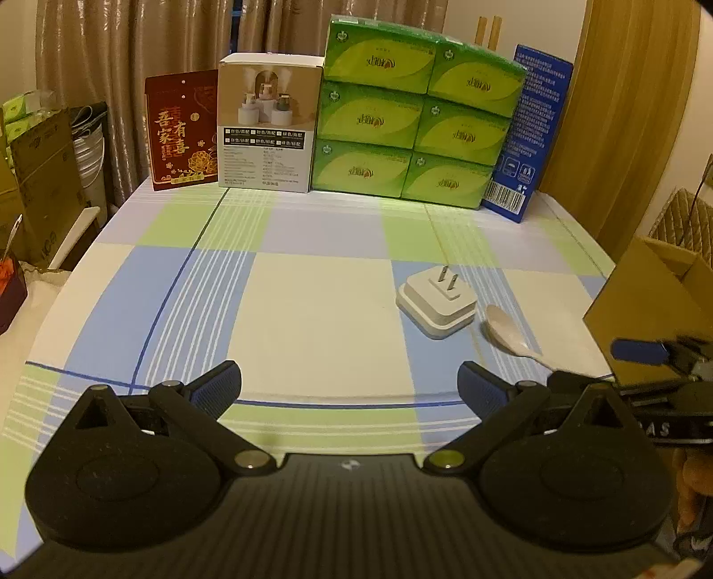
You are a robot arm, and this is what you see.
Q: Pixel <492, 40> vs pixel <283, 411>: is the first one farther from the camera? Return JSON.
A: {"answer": true}
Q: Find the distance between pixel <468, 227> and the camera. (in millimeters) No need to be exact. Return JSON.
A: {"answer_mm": 455}
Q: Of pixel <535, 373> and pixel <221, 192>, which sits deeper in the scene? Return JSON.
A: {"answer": "pixel <221, 192>"}
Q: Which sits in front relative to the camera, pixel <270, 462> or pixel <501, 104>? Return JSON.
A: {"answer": "pixel <270, 462>"}
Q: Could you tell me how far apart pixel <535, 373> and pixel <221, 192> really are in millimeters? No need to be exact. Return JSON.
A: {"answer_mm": 444}
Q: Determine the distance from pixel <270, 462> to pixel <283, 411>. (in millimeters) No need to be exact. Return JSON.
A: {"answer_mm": 172}
